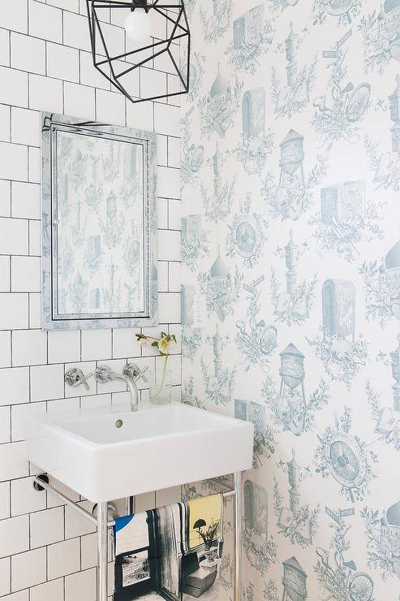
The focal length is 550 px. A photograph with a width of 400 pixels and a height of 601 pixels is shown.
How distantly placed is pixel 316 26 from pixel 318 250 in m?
0.70

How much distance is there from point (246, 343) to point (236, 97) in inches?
36.1

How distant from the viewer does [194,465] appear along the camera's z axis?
174 centimetres

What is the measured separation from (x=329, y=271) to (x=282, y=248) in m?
0.22

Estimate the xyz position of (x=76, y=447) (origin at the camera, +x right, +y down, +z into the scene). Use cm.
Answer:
(-36, 43, 162)

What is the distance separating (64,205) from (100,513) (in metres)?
1.09

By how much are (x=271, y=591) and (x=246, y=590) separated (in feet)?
0.55

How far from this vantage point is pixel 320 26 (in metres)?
1.71

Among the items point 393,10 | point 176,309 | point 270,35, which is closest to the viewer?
point 393,10

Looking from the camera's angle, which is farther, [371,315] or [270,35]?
[270,35]

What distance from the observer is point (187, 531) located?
172 cm

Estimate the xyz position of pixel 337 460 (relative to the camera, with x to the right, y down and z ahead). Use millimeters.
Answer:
(415, 483, 1668)

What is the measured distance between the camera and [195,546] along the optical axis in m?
1.74

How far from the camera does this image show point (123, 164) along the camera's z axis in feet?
7.25

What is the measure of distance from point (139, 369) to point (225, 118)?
1031mm

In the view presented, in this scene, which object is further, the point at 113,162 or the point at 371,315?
the point at 113,162

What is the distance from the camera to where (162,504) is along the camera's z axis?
90.2 inches

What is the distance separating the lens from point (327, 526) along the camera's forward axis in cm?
171

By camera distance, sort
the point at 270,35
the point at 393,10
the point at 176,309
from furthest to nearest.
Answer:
the point at 176,309 > the point at 270,35 > the point at 393,10

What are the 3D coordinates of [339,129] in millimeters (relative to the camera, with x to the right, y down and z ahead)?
(416, -509, 1651)

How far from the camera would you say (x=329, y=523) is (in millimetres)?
1696

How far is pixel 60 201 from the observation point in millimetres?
2047
